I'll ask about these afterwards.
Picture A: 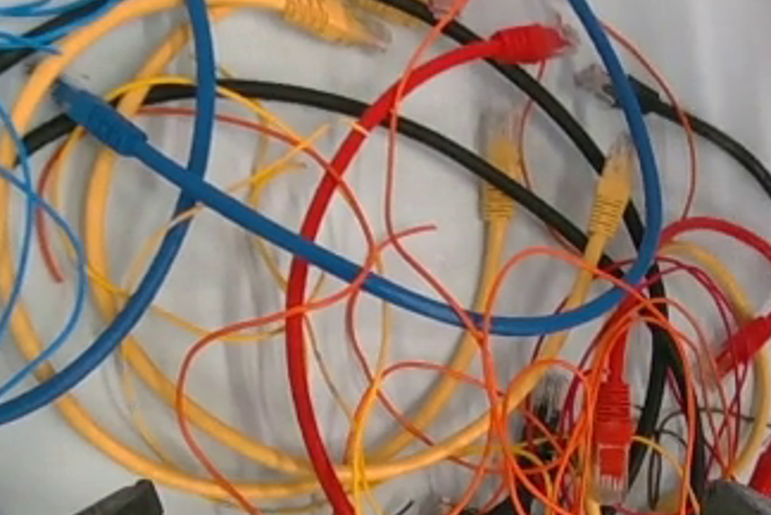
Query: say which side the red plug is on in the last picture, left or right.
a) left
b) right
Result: b
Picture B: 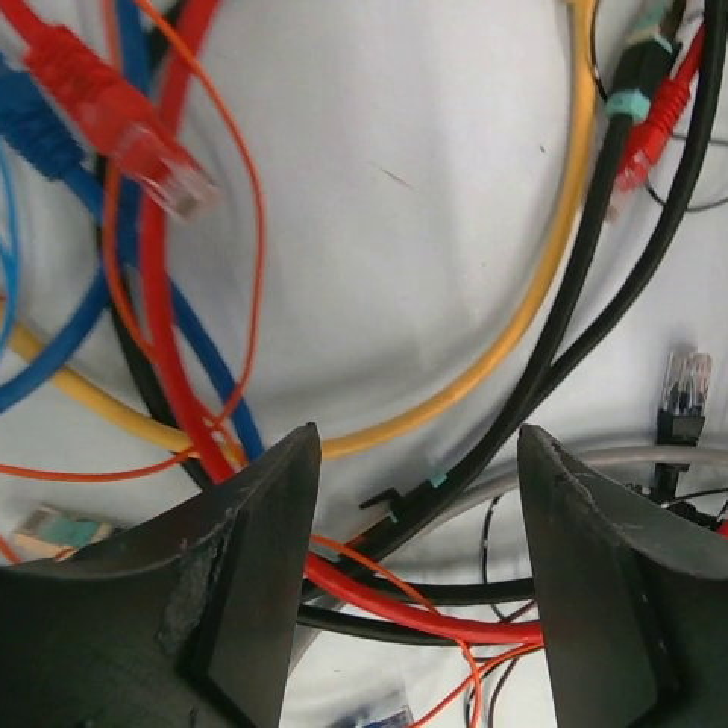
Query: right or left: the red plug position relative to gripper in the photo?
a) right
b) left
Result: b
